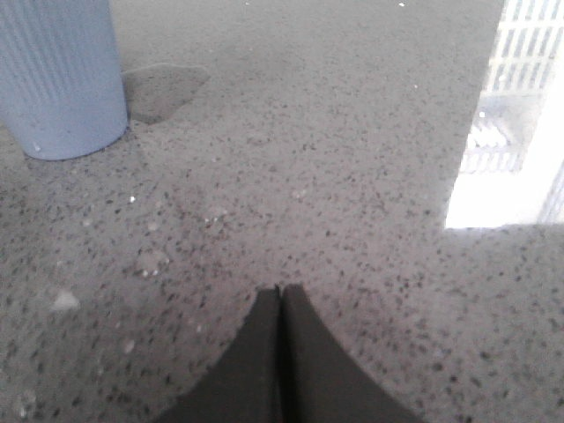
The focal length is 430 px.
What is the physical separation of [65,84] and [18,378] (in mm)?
131

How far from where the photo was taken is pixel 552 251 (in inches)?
6.74

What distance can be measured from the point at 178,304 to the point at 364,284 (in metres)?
0.068

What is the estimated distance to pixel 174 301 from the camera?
0.516ft

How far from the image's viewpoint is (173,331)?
0.149 meters

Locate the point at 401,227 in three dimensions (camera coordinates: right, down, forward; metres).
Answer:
(0.051, 0.011, 0.183)

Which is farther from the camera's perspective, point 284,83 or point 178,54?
point 178,54

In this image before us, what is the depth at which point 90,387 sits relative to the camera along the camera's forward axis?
0.134 m

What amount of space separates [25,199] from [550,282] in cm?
22.3

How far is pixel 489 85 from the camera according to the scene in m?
0.275

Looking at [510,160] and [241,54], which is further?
[241,54]

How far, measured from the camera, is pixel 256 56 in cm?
32.2

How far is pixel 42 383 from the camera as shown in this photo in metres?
0.135

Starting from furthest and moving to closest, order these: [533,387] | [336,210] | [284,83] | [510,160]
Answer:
[284,83] → [510,160] → [336,210] → [533,387]

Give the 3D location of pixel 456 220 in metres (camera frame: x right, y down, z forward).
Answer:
(0.075, 0.008, 0.185)

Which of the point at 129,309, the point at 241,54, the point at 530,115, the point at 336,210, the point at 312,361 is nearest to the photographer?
the point at 312,361

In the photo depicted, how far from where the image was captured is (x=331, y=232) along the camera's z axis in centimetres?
18.2

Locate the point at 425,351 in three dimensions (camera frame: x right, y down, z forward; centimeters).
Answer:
(4.7, 4.8, 14.1)

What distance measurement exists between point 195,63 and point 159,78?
0.106 ft

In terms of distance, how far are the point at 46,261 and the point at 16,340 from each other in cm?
3.5

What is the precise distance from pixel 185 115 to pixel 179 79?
0.168 ft

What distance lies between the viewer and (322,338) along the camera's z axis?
82 millimetres

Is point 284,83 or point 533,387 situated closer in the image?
point 533,387
